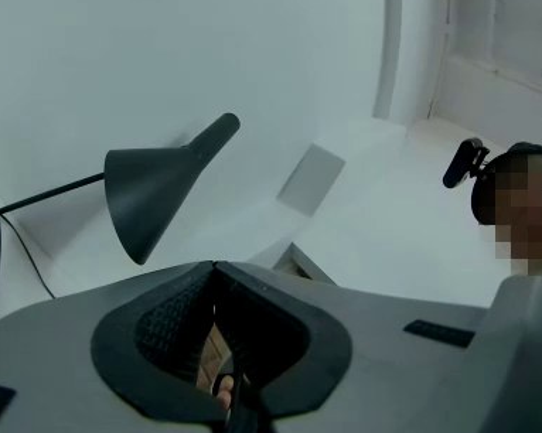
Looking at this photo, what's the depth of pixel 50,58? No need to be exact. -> ~6 inches
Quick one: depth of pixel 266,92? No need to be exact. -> ~18 inches
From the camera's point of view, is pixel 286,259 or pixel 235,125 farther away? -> Pixel 286,259
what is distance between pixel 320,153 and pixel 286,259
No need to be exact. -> ~14 inches
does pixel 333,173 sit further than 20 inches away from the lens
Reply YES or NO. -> YES
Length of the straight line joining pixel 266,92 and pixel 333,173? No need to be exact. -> ~12 inches
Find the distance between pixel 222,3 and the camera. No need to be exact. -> ~10 inches
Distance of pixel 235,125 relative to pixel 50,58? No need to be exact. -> ~13 inches
